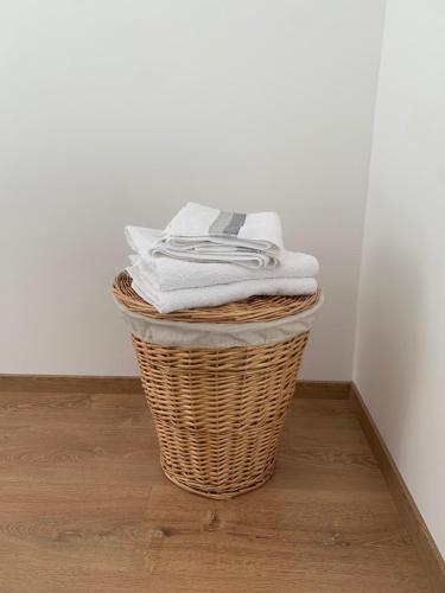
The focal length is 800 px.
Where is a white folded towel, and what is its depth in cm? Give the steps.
Location: (210, 269)
Opposite edges: (129, 257), (315, 274)
Size in the image = √((315 − 129)² + (274 − 257)²) = 187 px
True size ≈ 37.0 cm
Distance from the camera = focal length × true size ÷ size in the image = 800 × 37.0 ÷ 187 = 158.3 cm
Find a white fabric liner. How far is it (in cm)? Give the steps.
Location: (217, 330)
Opposite edges: (132, 332), (310, 327)
Size in the image = √((310 − 132)² + (332 − 327)²) = 178 px
True size ≈ 35.4 cm
Distance from the camera = focal length × true size ÷ size in the image = 800 × 35.4 ÷ 178 = 159.1 cm
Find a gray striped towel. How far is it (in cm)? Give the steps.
Location: (222, 236)
Opposite edges: (161, 235), (281, 240)
Size in the image = √((281 − 161)² + (240 − 235)²) = 120 px
True size ≈ 24.3 cm
Distance from the camera = focal length × true size ÷ size in the image = 800 × 24.3 ÷ 120 = 162.0 cm
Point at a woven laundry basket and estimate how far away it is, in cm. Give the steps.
Location: (220, 384)
Opposite edges: (220, 306), (220, 496)
Size in the image = 496 − 306 = 190 px
True size ≈ 39.6 cm
Distance from the camera = focal length × true size ÷ size in the image = 800 × 39.6 ÷ 190 = 166.7 cm
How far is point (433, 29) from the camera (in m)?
1.604
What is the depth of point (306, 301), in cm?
165.1
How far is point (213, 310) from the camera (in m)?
1.584
